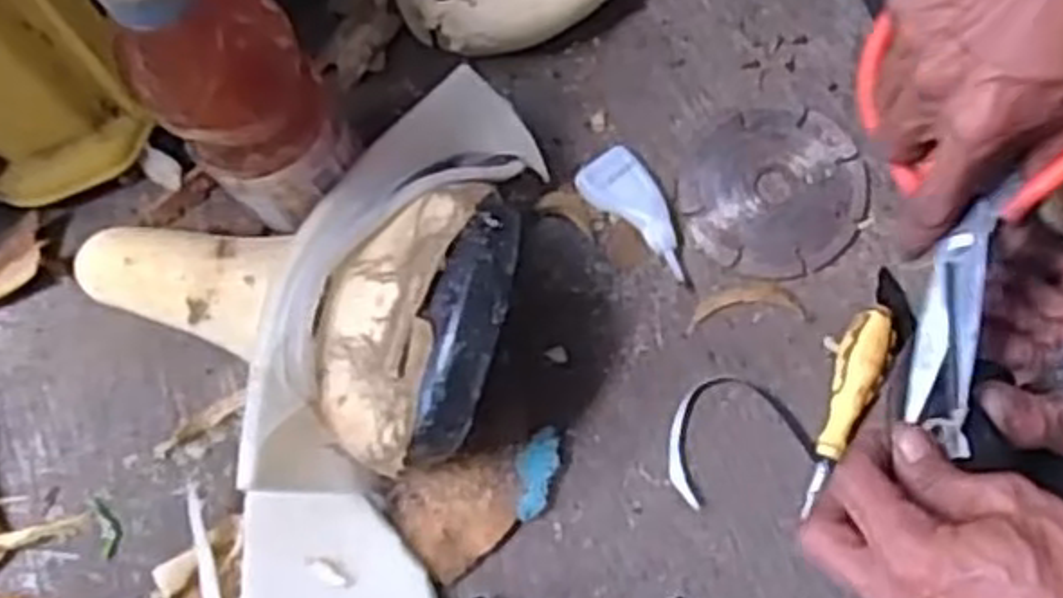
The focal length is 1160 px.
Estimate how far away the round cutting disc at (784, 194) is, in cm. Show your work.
Opposite edges: (675, 197), (870, 197)
Real size ≈ 10.5 cm
Size in pixels = 870 - 675 = 195 px
Depth = focal length * real size / size in pixels = 1160 * 10.5 / 195 = 62.5 cm
